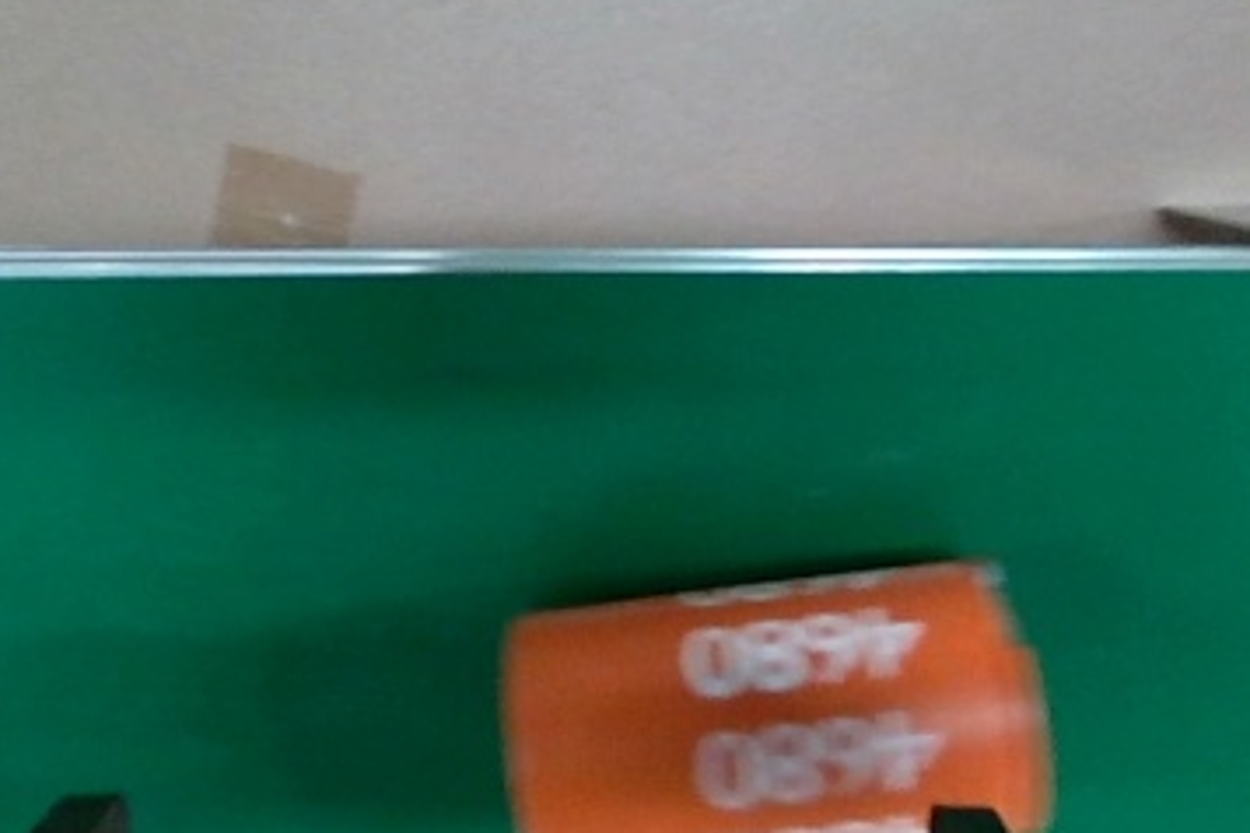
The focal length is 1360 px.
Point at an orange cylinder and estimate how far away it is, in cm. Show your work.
Location: (775, 726)
Opposite edges: (509, 757), (1041, 693)
Size in pixels = √((1041 − 509)² + (757 − 693)²) = 536 px
Actual size ≈ 8.3 cm
Depth = focal length × actual size / size in pixels = 1360 × 8.3 / 536 = 21.1 cm
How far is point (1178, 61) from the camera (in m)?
0.287
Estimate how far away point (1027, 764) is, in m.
0.209
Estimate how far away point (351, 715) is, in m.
0.241
